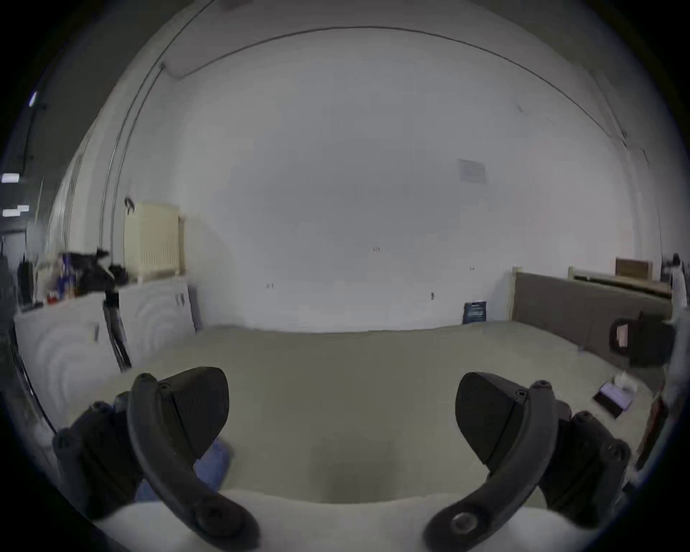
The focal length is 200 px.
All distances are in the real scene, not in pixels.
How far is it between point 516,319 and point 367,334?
0.963 meters

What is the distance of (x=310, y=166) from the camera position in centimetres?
110.6

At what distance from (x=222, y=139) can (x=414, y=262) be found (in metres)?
1.620

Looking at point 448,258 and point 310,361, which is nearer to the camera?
point 310,361

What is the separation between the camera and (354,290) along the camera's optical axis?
3.792ft

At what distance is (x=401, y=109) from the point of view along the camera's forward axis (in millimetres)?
1024

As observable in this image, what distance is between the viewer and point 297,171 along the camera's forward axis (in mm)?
1113

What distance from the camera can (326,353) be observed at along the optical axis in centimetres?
87.2

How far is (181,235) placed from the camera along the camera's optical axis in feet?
3.937

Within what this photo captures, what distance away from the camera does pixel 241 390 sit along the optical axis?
560 mm

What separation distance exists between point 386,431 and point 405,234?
0.978 metres

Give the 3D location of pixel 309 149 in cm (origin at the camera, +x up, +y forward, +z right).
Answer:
(78.9, 109.4, -22.4)

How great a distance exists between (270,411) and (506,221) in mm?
1597

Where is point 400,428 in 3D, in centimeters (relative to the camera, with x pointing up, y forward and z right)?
(-38.3, 40.9, 14.0)

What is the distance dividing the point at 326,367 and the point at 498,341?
0.820 meters

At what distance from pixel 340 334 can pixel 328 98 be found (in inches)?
61.01

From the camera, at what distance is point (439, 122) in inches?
40.02

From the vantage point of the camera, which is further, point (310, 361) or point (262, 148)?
point (262, 148)

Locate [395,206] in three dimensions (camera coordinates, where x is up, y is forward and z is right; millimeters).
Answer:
(405, 1104, 285)

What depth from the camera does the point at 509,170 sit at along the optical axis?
1002 mm
